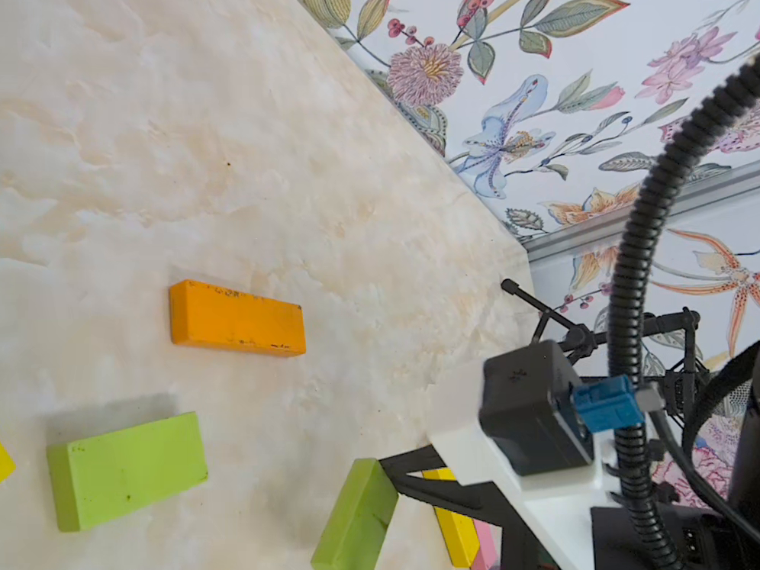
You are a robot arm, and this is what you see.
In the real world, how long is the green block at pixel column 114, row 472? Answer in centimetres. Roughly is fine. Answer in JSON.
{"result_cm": 6}
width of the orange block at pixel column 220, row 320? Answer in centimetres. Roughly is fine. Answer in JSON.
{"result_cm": 3}
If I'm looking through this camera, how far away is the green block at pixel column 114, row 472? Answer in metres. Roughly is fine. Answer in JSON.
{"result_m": 0.20}
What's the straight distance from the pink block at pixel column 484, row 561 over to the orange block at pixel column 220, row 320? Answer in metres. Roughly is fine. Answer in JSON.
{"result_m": 0.32}
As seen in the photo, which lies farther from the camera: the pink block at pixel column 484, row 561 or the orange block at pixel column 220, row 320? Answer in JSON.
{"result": "pink block"}
